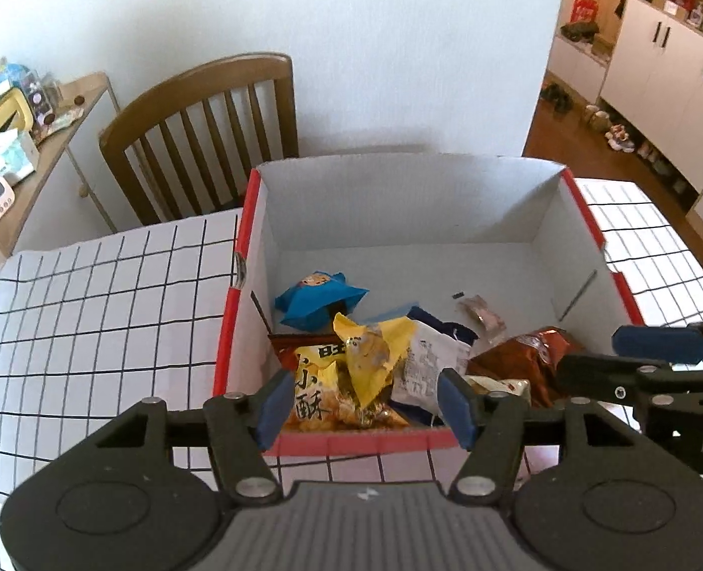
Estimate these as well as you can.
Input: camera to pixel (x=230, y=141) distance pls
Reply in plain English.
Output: 828 mm or so.
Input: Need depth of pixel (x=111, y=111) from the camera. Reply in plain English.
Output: Pixel (x=111, y=111) sits about 746 mm away.
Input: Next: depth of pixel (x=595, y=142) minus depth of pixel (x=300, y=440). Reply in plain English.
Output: By about 1654 mm.
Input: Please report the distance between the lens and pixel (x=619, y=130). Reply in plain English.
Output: I'd say 1748 mm.
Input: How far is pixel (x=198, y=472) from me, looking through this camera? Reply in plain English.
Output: It's about 255 mm away.
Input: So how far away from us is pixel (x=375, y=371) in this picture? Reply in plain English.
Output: 223 mm from the camera.
